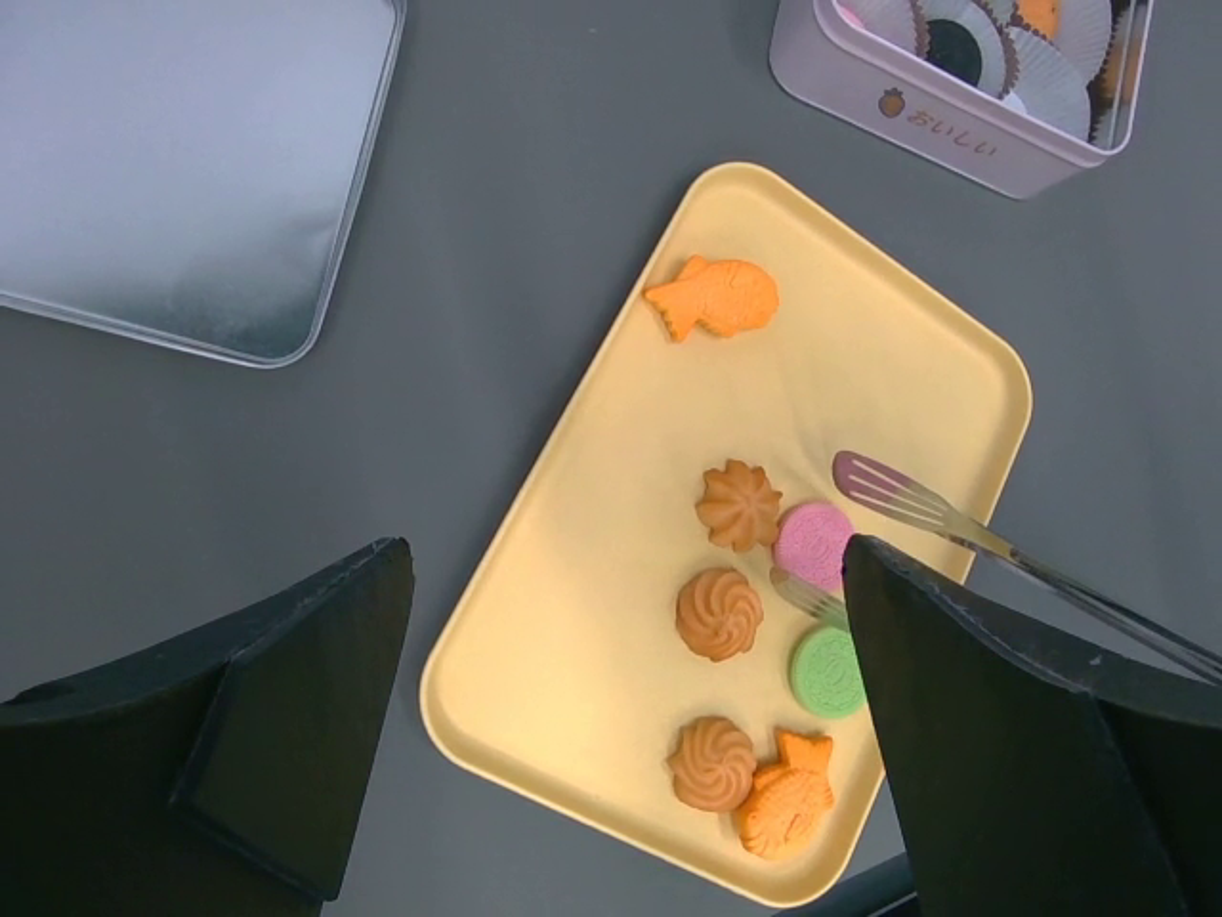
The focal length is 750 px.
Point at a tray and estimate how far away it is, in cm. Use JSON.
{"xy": [841, 344], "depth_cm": 37.9}
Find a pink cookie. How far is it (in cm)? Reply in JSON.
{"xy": [816, 545], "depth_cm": 36.0}
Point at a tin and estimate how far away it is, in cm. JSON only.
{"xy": [955, 140], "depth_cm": 38.5}
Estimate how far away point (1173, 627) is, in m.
0.434
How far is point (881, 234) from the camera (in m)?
0.393
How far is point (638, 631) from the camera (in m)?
0.339
